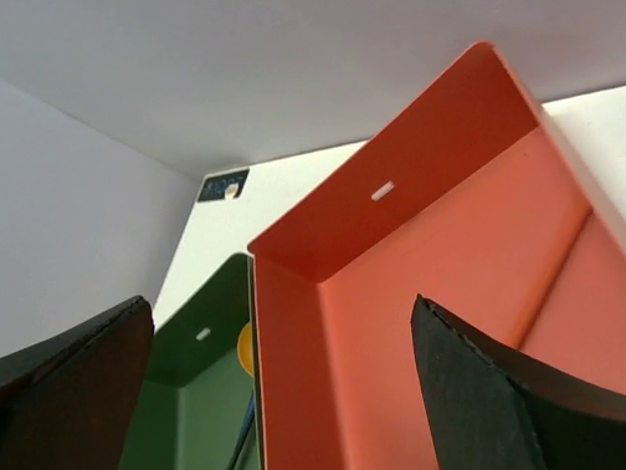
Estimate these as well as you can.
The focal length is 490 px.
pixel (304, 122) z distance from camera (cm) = 39
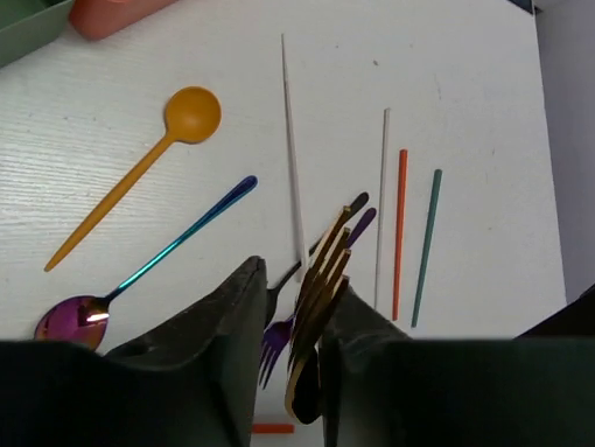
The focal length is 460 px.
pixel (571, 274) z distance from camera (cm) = 74
